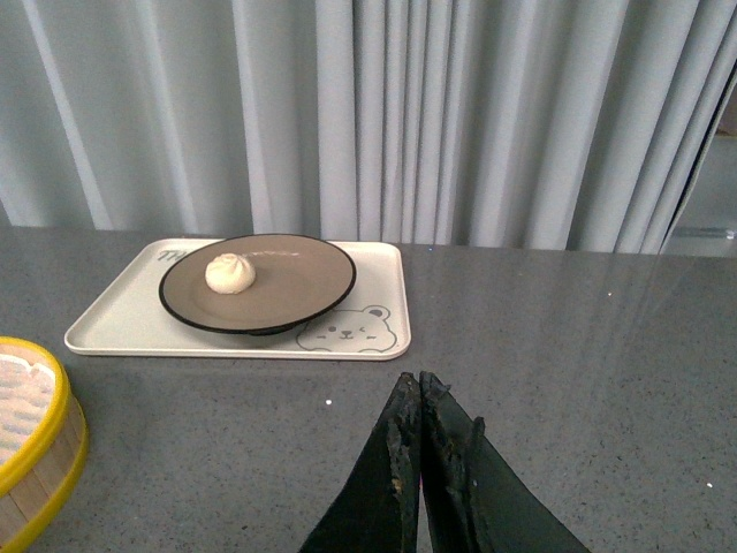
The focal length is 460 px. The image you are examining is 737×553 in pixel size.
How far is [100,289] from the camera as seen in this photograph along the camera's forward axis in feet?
1.969

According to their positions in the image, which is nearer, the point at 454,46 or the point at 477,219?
the point at 454,46

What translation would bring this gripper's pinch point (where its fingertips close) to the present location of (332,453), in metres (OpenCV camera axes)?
(-0.038, 0.118, 0.276)

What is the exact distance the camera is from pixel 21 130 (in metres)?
0.689

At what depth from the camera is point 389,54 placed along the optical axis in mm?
581

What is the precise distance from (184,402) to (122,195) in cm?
46.0

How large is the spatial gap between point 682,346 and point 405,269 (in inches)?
13.79

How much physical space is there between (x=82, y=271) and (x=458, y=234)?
1.857 feet

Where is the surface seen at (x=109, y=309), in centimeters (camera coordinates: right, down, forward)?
(-31.6, 3.3, 55.6)

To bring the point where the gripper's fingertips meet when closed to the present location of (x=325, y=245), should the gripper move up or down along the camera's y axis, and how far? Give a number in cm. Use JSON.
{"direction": "up", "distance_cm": 7.1}

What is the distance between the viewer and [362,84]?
1.986 feet

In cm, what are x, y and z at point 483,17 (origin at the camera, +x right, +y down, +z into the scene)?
(14.5, -33.6, 57.8)

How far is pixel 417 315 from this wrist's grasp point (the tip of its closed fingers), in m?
0.467

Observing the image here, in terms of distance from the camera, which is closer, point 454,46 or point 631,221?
point 454,46

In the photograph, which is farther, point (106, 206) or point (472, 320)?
point (106, 206)

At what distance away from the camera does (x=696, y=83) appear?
0.574 meters

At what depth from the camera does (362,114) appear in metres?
0.627

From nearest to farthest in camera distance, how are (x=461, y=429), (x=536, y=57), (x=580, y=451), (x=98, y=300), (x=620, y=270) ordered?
(x=461, y=429)
(x=580, y=451)
(x=98, y=300)
(x=536, y=57)
(x=620, y=270)

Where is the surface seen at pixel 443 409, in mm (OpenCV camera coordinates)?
(14, 23, 84)

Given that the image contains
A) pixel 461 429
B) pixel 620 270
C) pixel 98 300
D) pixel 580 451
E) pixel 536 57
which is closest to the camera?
pixel 461 429

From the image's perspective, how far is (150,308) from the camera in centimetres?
56.1

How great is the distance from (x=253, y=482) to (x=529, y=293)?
42.5cm

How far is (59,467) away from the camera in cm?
33.2

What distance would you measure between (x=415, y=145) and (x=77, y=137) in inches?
19.26

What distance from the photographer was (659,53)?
563mm

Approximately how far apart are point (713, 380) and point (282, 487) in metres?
0.441

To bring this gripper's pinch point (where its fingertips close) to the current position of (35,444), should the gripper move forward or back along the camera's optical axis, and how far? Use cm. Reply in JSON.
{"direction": "forward", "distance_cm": 21.0}
